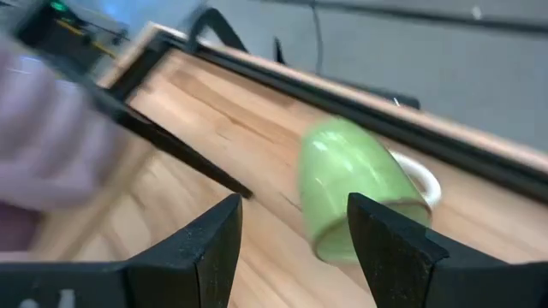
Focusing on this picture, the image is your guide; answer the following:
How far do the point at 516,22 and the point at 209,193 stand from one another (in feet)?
5.114

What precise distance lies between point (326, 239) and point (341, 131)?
0.087 meters

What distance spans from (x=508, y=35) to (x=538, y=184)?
1.402 meters

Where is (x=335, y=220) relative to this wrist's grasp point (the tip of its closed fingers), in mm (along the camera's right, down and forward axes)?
(33, 27, 81)

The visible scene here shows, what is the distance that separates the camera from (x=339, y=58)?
155.9cm

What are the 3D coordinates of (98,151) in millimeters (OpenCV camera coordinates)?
(-125, -3, 197)

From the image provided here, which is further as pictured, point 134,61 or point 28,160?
point 134,61

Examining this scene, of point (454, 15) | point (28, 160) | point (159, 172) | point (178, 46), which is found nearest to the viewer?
point (28, 160)

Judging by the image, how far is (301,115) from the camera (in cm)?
34.1

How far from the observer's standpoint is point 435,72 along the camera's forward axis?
1.261m

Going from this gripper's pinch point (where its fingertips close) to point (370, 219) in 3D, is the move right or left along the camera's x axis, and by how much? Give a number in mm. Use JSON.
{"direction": "right", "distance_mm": 20}

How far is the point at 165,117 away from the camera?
46.1 centimetres

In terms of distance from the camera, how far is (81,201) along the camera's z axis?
18.8 cm

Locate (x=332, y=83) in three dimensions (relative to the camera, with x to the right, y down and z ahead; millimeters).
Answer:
(72, -85, 330)

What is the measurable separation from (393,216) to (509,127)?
128.1 centimetres

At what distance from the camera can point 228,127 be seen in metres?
0.386

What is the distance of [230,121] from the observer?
1.281 feet

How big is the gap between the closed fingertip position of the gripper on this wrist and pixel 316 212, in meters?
0.099

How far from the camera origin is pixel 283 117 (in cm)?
35.2

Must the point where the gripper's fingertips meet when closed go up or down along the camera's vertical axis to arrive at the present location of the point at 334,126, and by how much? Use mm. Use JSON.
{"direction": "up", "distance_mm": 43}

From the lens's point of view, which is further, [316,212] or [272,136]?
[272,136]

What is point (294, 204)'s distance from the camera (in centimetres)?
29.1

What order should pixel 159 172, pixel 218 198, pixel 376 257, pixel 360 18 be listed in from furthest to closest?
pixel 360 18 → pixel 159 172 → pixel 218 198 → pixel 376 257

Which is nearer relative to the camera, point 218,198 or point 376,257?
point 376,257

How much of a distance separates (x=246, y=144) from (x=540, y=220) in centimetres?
28.4

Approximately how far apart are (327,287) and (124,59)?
591 millimetres

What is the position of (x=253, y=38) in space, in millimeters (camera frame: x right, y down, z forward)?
(-133, -835, 1998)
